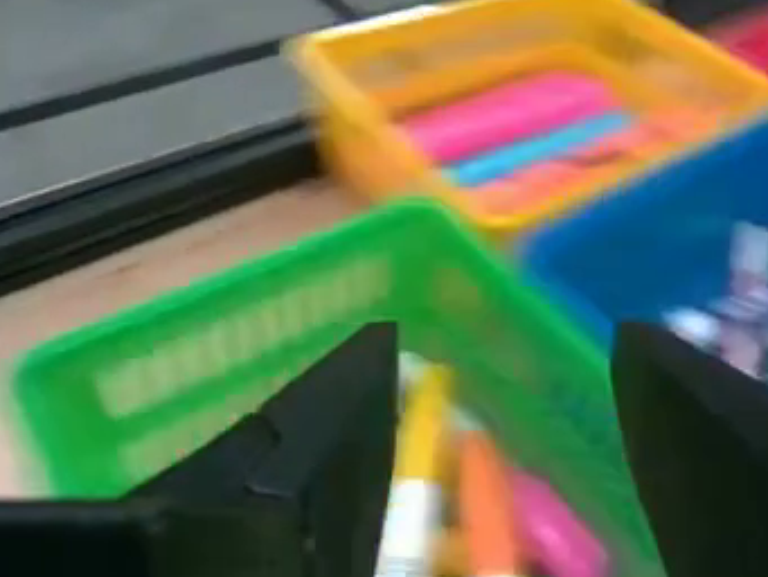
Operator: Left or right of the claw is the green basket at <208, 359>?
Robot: left
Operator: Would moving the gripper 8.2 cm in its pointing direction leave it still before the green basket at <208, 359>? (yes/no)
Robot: No
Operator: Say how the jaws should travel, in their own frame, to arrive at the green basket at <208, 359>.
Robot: Left: 6.9 cm; down: 3.6 cm; forward: 6.1 cm
